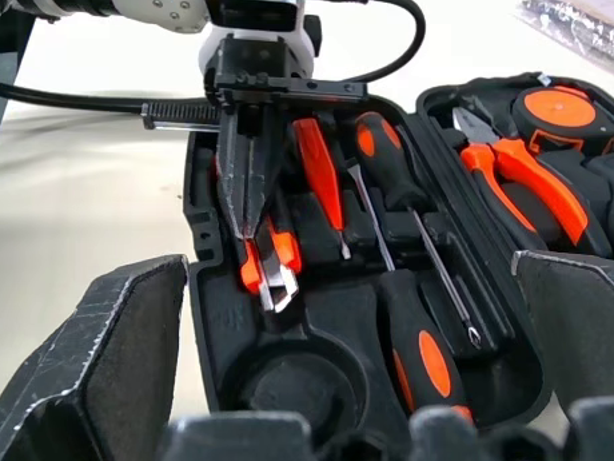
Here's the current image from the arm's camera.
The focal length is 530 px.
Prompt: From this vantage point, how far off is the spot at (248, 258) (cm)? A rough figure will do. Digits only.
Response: 25

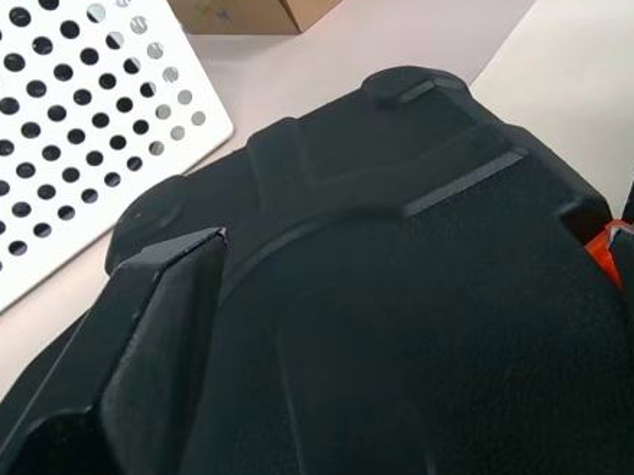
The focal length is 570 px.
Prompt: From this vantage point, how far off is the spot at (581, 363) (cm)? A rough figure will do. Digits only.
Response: 9

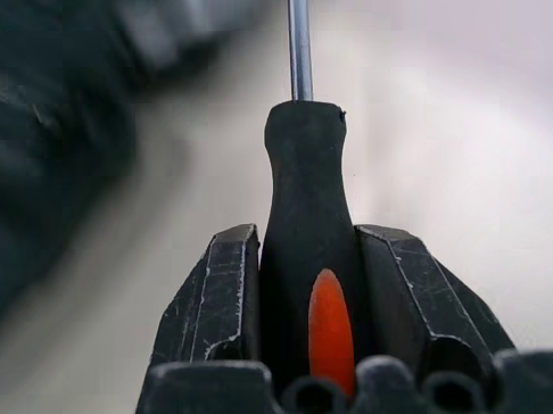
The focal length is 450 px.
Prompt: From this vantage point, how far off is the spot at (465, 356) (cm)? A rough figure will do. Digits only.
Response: 6

